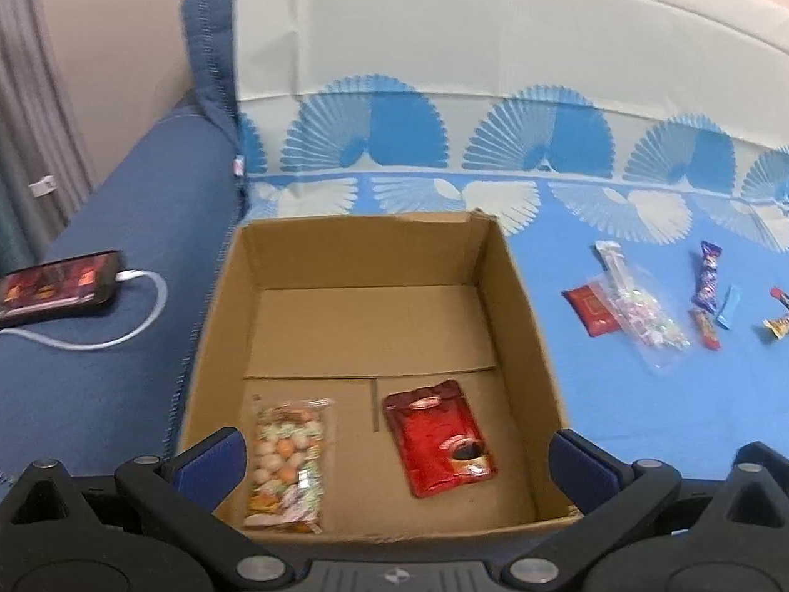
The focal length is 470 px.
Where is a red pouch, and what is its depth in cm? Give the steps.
Position in the image: (435, 431)
Edges: (399, 451), (476, 423)
Size in the image = √((476 - 399)² + (451 - 423)²) = 82 px
True size ≈ 7.5 cm
Depth = focal length × true size / size in the image = 470 × 7.5 / 82 = 43.0 cm
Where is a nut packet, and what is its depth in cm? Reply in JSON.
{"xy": [293, 433], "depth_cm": 39.5}
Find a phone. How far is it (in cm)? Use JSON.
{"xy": [77, 284], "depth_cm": 35.6}
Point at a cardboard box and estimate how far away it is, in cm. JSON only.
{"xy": [351, 309], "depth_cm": 53.0}
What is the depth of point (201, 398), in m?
0.34
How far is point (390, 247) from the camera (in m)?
0.51
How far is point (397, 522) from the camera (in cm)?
36.2
